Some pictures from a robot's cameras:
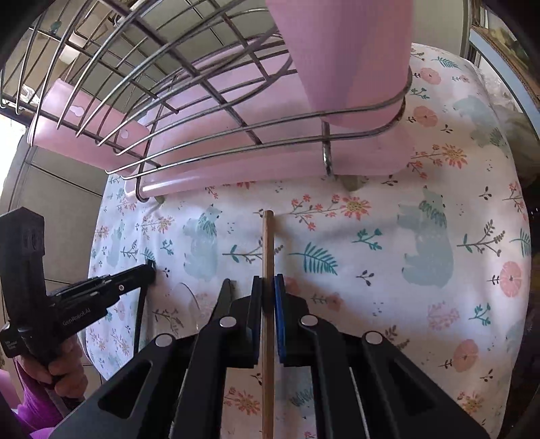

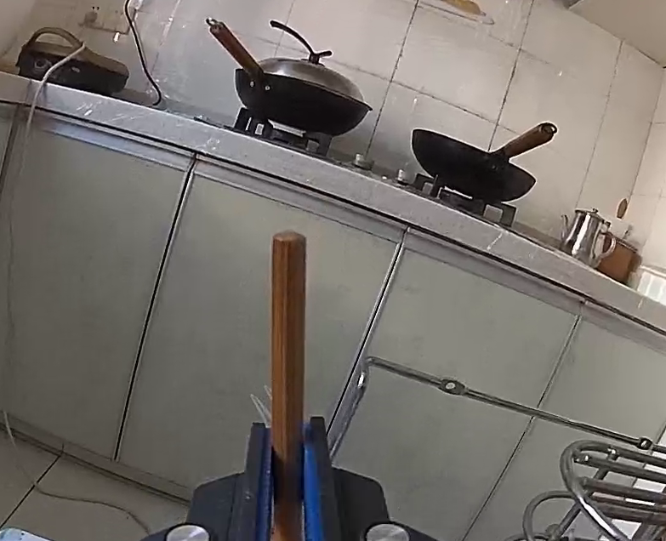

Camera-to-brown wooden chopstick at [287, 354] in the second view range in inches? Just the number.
4.5
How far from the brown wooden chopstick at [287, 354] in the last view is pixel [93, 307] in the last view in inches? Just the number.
36.6
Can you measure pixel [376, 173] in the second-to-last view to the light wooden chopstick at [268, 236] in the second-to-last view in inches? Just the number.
3.0
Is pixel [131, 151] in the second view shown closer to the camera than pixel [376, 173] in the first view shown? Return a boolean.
false
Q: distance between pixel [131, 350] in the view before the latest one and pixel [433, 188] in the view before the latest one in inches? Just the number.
12.7
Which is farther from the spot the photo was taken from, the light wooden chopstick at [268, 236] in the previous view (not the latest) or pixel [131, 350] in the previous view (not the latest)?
pixel [131, 350] in the previous view (not the latest)
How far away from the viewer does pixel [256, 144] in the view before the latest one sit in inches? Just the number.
4.6
